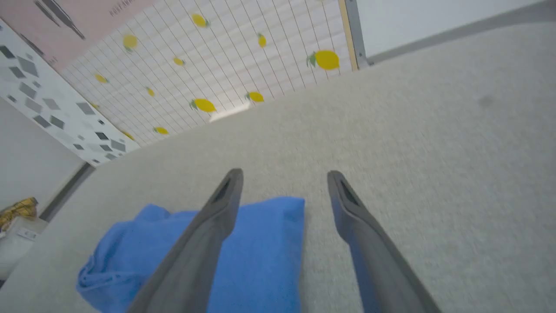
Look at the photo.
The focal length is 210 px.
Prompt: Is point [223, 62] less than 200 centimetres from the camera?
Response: yes

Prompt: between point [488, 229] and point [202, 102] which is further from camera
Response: point [202, 102]

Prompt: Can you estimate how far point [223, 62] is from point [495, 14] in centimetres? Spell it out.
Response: one hundred eleven centimetres

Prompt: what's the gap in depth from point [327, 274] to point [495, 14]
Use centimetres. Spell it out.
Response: sixty-three centimetres

